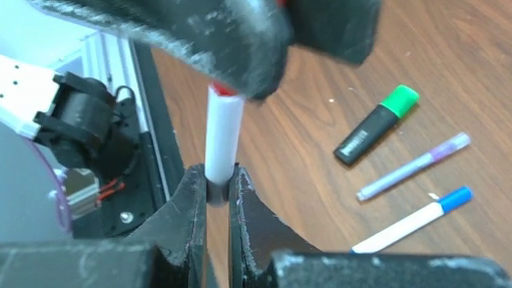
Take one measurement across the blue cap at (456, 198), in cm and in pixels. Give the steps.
Physical span ~ 2.9 cm
Edges: (442, 206), (471, 191)
Span in pixels = sqrt((471 - 442)**2 + (206 - 191)**2) = 33 px
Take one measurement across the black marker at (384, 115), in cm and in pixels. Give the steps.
Physical span ~ 10.6 cm
Edges: (340, 160), (411, 89)
Span in pixels = sqrt((411 - 340)**2 + (160 - 89)**2) = 100 px
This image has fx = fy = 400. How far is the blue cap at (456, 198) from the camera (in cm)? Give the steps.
Distance from the camera = focal length * physical span / span in pixels = 400 * 2.9 / 33 = 35.2 cm
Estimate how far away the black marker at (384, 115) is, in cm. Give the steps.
Distance from the camera = focal length * physical span / span in pixels = 400 * 10.6 / 100 = 42.4 cm
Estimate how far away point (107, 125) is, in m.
0.433
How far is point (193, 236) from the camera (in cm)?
8.2
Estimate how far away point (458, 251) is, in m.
0.338
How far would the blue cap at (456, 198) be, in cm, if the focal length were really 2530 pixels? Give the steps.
Distance from the camera = focal length * physical span / span in pixels = 2530 * 2.9 / 33 = 222.3 cm
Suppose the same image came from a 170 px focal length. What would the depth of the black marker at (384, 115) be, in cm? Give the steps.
Distance from the camera = focal length * physical span / span in pixels = 170 * 10.6 / 100 = 18.0 cm
